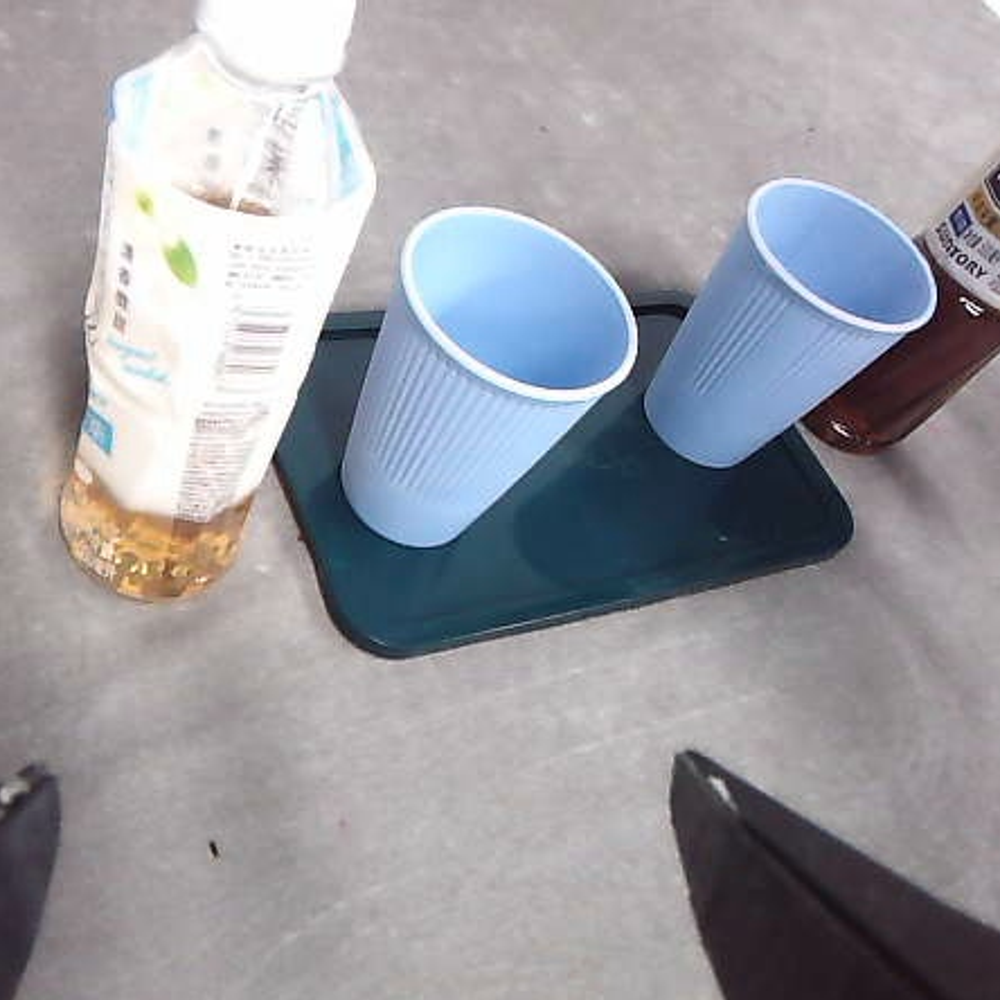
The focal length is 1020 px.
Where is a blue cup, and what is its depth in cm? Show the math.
Location: (510, 327)
Opposite edges: (449, 539), (542, 223)
Span in the image = √((542 - 449)² + (539 - 223)²) = 329 px
True span ≈ 11.8 cm
Depth = focal length × true span / span in the image = 1020 × 11.8 / 329 = 36.6 cm
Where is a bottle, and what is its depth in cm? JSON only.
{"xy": [239, 185], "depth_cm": 22.8}
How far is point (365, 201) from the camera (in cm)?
24.0
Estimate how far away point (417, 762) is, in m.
0.353
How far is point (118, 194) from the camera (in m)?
0.233
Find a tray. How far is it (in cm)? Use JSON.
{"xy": [613, 523], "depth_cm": 43.7}
